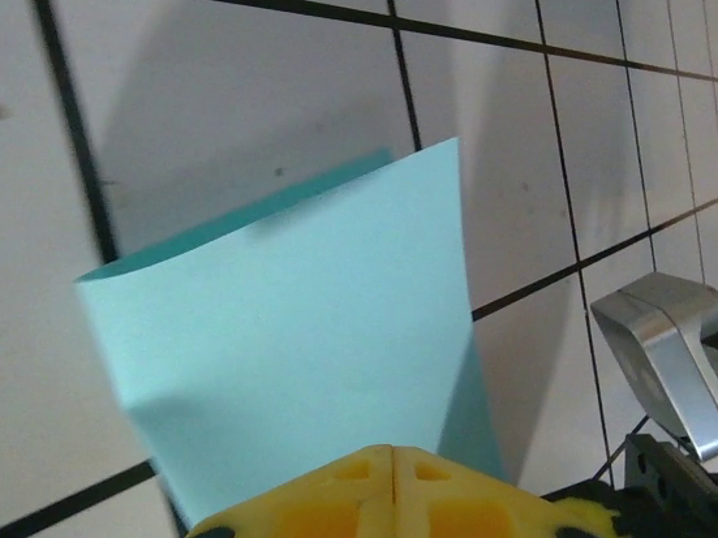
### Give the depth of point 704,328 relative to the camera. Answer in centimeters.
11.9 cm.

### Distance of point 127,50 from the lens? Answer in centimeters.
Close to 10.9 cm.

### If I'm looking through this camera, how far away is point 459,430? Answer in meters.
Close to 0.172 m.

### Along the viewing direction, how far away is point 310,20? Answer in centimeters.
Roughly 14.2 cm from the viewpoint.

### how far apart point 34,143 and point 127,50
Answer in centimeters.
Looks like 2.8 cm.

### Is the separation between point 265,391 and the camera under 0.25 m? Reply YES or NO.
YES

